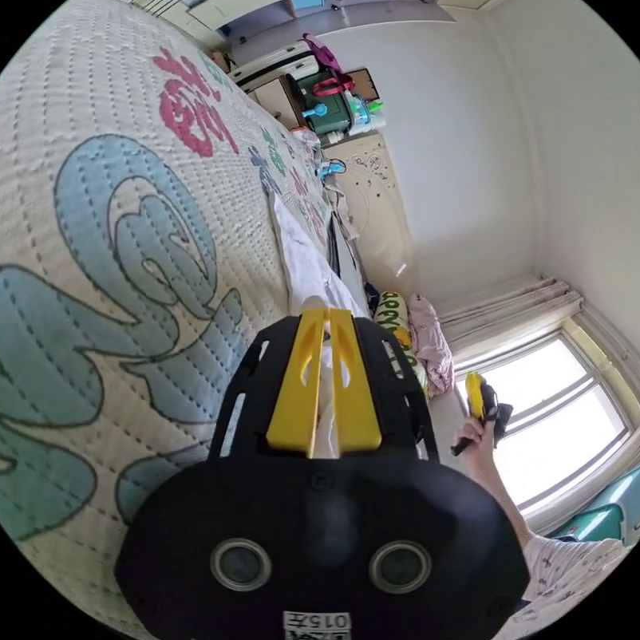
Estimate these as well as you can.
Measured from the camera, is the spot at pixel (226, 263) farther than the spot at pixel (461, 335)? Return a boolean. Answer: false
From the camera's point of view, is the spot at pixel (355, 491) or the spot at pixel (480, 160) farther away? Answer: the spot at pixel (480, 160)
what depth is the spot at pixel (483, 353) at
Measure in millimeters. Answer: approximately 2533 millimetres
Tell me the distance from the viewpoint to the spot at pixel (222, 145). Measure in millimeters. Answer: approximately 206 millimetres
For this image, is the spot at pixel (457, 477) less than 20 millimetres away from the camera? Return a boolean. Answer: false
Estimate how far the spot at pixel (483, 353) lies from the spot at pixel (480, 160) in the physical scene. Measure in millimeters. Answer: approximately 2652 millimetres
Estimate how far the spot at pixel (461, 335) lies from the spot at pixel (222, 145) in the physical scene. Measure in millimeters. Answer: approximately 3328 millimetres
